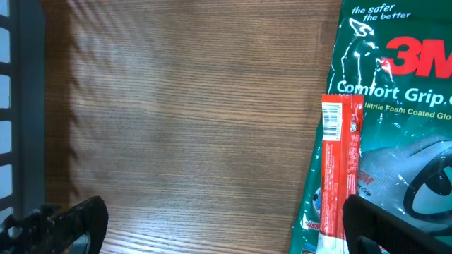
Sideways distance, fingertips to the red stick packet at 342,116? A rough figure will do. Right 10 cm
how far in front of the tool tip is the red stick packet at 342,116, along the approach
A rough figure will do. Approximately 10 cm
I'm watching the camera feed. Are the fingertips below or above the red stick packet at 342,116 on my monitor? Below
